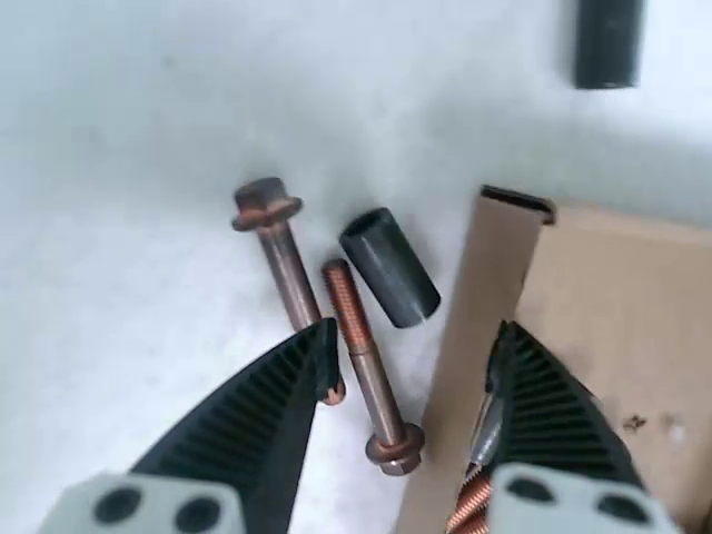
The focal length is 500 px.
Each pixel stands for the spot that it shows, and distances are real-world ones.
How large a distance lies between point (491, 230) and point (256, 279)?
0.241ft

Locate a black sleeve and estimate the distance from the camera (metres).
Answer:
(389, 268), 0.145 metres

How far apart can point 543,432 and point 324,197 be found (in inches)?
3.56

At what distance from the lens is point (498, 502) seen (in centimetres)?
7.2

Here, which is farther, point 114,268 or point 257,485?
point 114,268

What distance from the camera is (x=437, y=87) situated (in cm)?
15.0

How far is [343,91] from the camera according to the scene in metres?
0.144

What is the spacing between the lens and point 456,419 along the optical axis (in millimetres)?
162

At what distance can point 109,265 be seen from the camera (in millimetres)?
140

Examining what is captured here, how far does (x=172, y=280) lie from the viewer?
0.145 metres

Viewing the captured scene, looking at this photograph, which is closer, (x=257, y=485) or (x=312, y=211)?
(x=257, y=485)

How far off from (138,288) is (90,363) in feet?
0.087

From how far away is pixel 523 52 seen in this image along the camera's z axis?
155 mm

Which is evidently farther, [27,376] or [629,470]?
[27,376]

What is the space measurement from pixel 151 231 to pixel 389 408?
90 mm

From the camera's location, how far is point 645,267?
0.190 metres

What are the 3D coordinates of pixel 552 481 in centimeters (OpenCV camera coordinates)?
(2.7, 3.2, 7.6)

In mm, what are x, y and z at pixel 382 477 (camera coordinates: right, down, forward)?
(4, 78, 186)
